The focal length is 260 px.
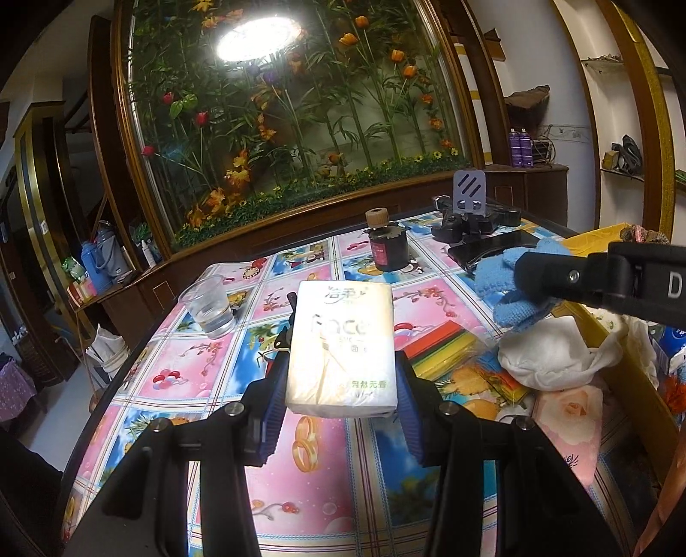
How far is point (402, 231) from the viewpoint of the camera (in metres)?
0.380

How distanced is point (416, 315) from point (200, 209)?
1.358m

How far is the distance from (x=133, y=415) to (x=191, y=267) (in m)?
1.230

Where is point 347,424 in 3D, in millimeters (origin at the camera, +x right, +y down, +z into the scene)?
(4, 109, 191)

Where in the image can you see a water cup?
(210, 308)

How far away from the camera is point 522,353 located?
14.1cm

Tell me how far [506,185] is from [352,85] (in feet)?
3.192

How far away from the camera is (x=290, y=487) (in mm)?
149

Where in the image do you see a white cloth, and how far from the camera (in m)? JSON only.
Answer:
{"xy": [553, 355], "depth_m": 0.130}

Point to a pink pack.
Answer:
(566, 424)

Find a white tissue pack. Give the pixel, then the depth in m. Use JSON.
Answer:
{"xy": [343, 338], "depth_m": 0.115}

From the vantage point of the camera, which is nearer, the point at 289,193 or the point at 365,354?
the point at 365,354

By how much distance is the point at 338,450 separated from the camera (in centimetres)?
17.2

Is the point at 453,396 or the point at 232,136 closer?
the point at 453,396

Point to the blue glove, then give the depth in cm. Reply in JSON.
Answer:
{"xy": [506, 280], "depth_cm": 11.6}

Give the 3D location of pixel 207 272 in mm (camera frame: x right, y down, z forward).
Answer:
(-334, -40, 597)

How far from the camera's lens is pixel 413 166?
124.4 cm

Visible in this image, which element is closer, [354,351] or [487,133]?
[354,351]

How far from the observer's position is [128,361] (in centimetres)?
33.4

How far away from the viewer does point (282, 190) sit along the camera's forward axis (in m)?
1.272

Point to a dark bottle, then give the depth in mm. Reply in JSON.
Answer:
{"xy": [388, 250], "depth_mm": 383}

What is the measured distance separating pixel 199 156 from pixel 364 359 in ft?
4.784

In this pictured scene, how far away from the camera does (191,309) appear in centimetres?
33.1
